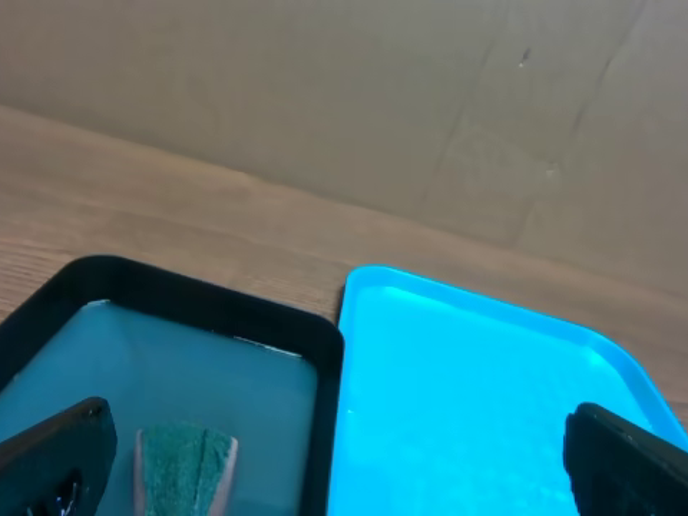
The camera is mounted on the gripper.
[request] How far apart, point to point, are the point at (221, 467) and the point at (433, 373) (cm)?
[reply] 20 cm
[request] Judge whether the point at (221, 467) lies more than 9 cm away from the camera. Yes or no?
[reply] Yes
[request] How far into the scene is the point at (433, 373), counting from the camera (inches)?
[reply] 15 in
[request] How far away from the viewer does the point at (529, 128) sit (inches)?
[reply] 23 in
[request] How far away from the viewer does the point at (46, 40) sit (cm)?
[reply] 53 cm
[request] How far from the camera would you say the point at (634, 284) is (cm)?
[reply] 68 cm
